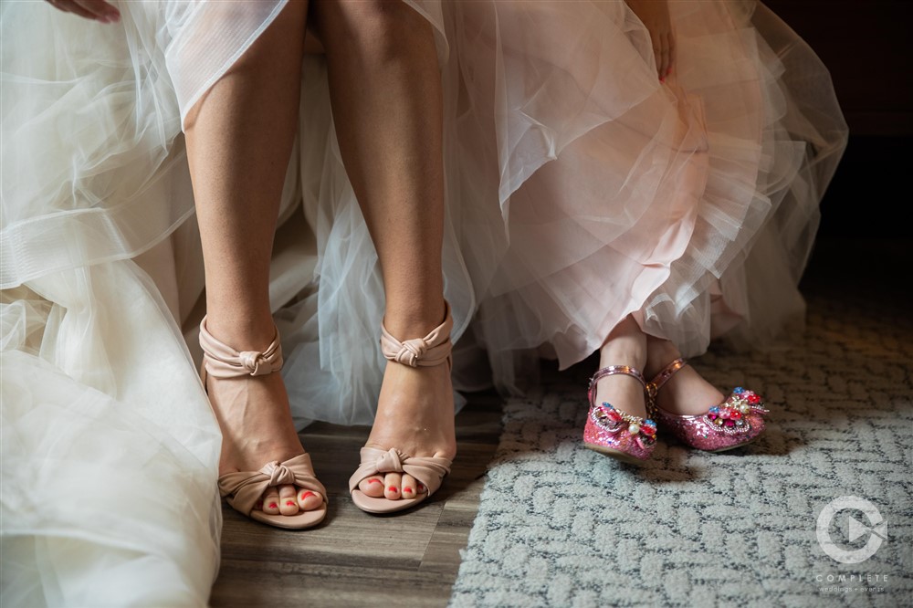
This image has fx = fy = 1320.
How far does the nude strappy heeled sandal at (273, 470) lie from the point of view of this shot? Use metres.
It's roughly 1.106 metres from the lens.
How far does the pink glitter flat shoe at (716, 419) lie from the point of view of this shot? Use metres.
It's roughly 1.197 metres from the lens.
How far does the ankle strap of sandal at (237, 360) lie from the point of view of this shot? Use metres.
It's roughly 1.122 metres from the lens.
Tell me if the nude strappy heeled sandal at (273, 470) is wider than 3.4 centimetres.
yes
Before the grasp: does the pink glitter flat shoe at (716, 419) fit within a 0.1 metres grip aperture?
yes
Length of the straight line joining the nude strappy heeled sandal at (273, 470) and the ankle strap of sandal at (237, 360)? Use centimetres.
About 9.9 centimetres, straight-line.
